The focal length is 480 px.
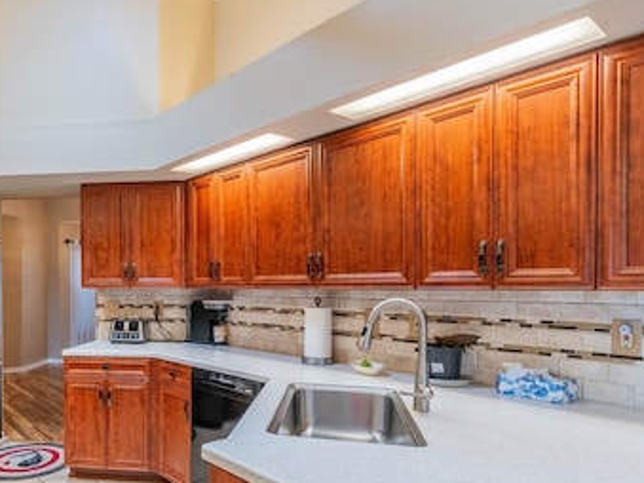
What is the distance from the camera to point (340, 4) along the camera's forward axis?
3113 millimetres

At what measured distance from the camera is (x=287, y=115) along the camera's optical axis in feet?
7.41

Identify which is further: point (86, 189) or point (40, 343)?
point (40, 343)

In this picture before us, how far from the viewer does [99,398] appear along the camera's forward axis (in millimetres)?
2801

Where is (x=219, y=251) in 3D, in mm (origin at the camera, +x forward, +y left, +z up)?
(3021, 685, -74)

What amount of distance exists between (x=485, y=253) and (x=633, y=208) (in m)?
0.44

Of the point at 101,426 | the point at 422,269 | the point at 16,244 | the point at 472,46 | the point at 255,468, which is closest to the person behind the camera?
the point at 255,468

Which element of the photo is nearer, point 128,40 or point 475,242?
point 475,242

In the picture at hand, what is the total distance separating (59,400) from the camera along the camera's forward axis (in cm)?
465

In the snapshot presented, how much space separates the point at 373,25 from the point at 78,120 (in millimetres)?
2324

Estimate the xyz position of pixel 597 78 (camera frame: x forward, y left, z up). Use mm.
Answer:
(1794, -817, 491)

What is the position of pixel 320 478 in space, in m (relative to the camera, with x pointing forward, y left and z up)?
(1.04, 0.01, -0.53)

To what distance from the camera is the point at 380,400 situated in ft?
6.28

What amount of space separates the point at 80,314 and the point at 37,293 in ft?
2.34

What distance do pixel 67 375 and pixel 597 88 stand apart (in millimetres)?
3011

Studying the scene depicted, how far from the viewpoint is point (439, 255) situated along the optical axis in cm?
210

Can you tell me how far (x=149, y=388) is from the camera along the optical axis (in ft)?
9.30

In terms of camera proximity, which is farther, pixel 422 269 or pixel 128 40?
pixel 128 40

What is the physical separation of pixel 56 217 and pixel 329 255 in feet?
19.6

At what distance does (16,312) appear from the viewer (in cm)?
585

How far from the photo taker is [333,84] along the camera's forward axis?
2066 mm

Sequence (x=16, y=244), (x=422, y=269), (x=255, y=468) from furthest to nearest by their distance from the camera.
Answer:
(x=16, y=244) > (x=422, y=269) > (x=255, y=468)

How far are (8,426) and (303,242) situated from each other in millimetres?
3354
